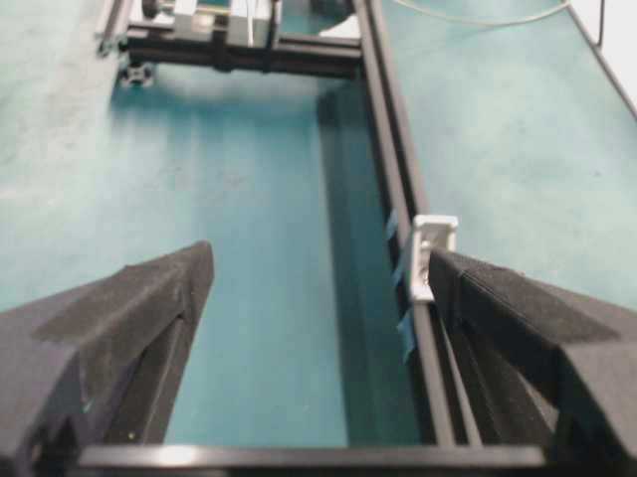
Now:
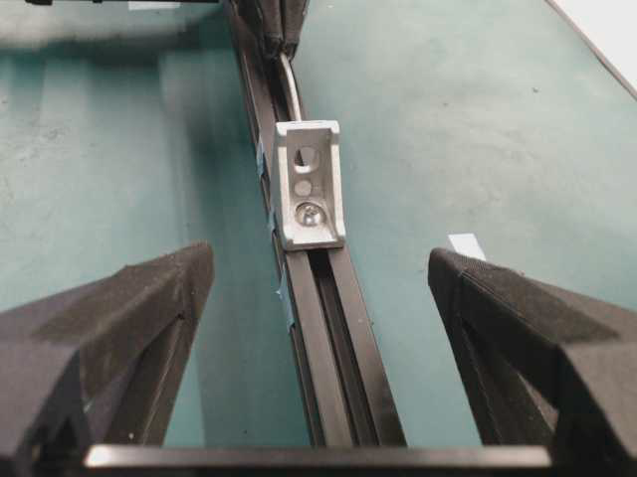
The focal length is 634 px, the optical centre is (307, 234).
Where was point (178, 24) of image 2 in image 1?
[320, 91]
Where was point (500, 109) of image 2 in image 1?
[567, 189]
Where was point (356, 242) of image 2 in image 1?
hidden
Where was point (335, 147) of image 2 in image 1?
[453, 234]
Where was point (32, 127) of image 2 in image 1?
[217, 174]
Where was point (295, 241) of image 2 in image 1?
[418, 296]
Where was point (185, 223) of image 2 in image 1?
[329, 262]
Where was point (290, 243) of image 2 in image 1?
[415, 298]
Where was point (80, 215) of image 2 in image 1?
[256, 248]
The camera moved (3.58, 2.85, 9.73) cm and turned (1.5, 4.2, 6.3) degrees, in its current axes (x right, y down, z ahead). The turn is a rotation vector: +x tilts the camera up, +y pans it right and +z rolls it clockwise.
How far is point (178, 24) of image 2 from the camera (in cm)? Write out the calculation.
Same point in image 1: (320, 91)
Lens distortion: small
Corrected for the turn = (320, 91) rotated by (-1.5, -4.2, -6.3) degrees = (259, 110)
Disparity in y = 110 - 24 = 86 px
Pixels from centre = 110 - 234 = -124 px
Depth = (focal length · move down - pixels from centre · move ahead) / disparity = (634 · 2.85 - (-124) · 9.73) / 86 = (1806.9 - (-1206.52)) / 86 = 3013.42 / 86 = 35.0 cm
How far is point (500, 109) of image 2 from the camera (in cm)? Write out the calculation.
Same point in image 1: (567, 189)
Lens distortion: small
Corrected for the turn = (567, 189) rotated by (-1.5, -4.2, -6.3) degrees = (508, 182)
Disparity in y = 182 - 109 = 73 px
Pixels from centre = 182 - 234 = -52 px
Depth = (focal length · move down - pixels from centre · move ahead) / disparity = (634 · 2.85 - (-52) · 9.73) / 73 = (1806.9 - (-505.96)) / 73 = 2312.86 / 73 = 31.7 cm
